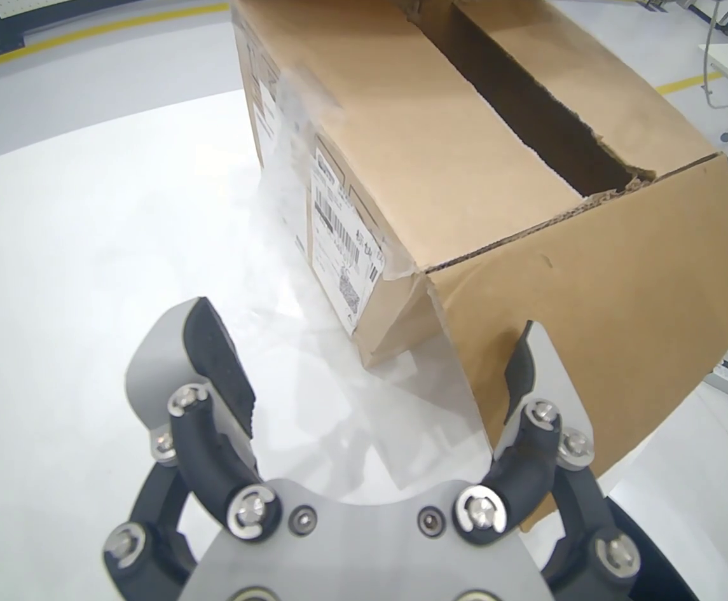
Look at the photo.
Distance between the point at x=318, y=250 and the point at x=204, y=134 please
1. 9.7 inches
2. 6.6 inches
1
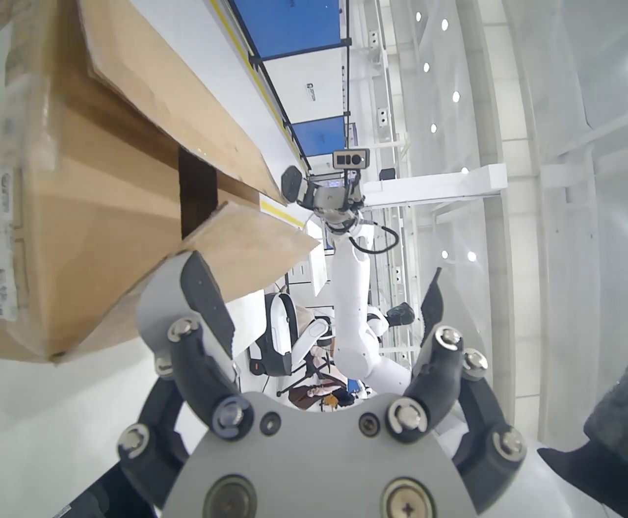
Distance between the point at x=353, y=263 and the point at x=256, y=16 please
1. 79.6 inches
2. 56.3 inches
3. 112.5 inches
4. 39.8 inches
3
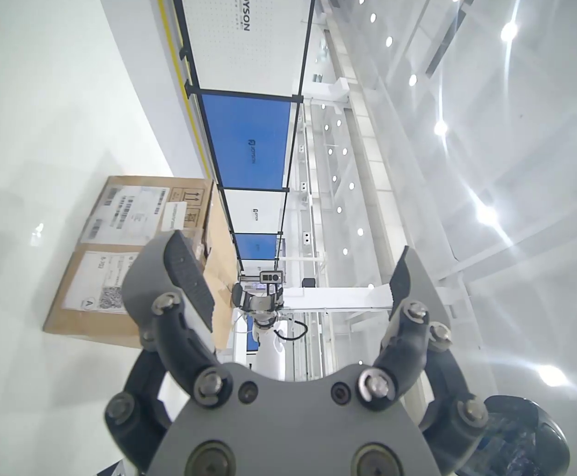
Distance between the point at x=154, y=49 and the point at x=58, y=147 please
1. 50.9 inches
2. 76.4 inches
2
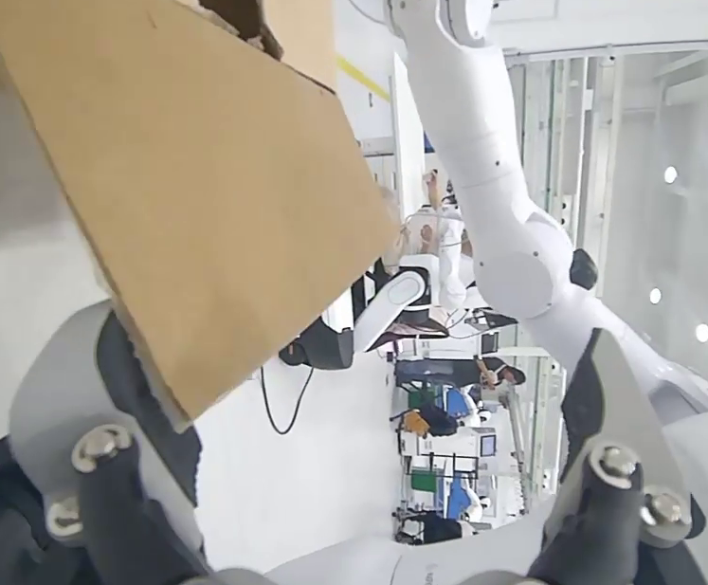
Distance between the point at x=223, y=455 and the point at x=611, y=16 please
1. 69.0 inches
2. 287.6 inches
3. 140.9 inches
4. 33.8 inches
2
